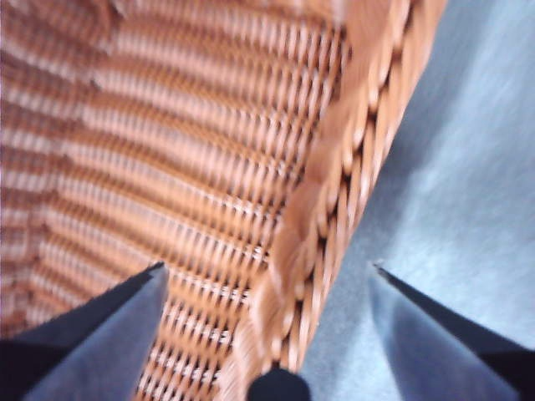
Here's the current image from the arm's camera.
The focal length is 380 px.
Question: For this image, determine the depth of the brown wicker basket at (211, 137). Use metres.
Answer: 0.195 meters

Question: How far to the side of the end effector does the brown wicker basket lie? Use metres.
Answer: left: 0.032 meters

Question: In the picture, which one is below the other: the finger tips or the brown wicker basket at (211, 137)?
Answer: the finger tips

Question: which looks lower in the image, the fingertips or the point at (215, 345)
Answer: the point at (215, 345)

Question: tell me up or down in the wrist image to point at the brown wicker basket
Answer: up

